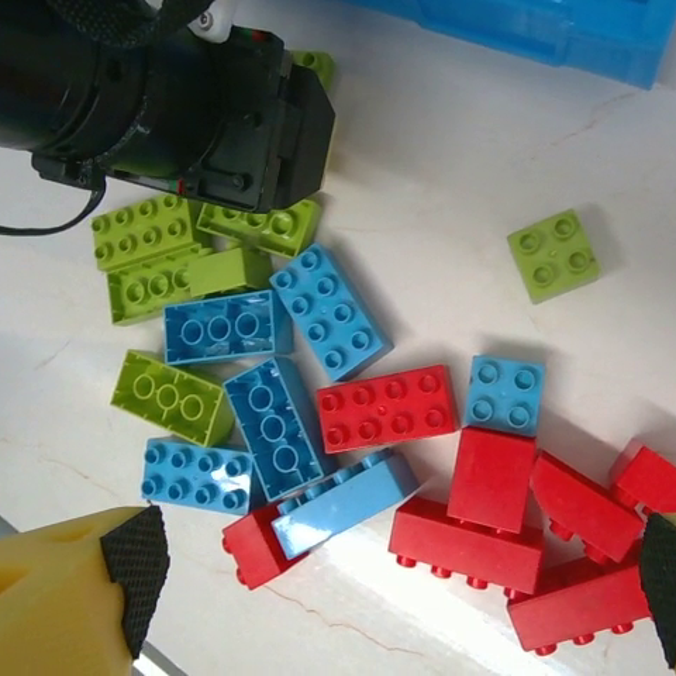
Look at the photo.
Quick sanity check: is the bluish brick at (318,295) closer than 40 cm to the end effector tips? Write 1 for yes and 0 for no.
1
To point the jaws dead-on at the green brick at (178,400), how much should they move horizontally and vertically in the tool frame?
left by 11.6 cm, then down by 8.5 cm
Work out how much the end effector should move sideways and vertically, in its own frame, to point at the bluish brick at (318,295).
left by 4.0 cm, then down by 2.9 cm
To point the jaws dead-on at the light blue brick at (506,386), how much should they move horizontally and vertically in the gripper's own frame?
right by 4.6 cm, then down by 5.7 cm
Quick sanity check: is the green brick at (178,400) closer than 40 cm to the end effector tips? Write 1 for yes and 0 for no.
1
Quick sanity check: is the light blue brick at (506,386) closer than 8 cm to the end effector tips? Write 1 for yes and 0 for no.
0
